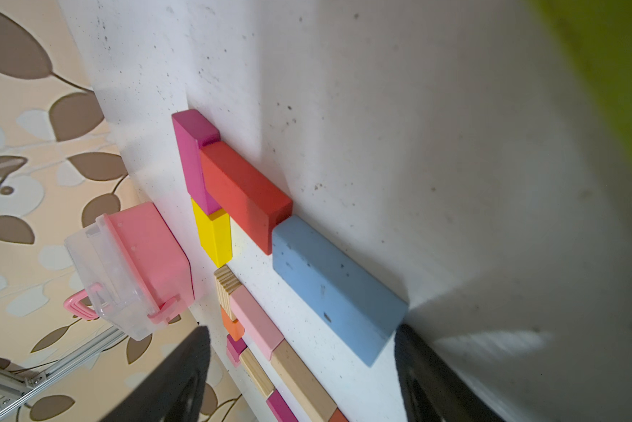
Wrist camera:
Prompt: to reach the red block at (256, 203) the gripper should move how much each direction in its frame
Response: Left by 0.021 metres, up by 0.038 metres, forward by 0.036 metres.

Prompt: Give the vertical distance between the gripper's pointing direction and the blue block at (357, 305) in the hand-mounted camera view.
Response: Up by 0.018 metres.

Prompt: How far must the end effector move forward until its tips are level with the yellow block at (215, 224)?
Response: Approx. 0.089 metres.

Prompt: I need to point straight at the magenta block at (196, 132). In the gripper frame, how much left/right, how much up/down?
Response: Left by 0.060 metres, up by 0.060 metres.

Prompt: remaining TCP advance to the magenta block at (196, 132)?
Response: Approx. 0.075 metres.

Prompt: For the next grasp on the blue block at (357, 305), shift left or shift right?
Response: Right.

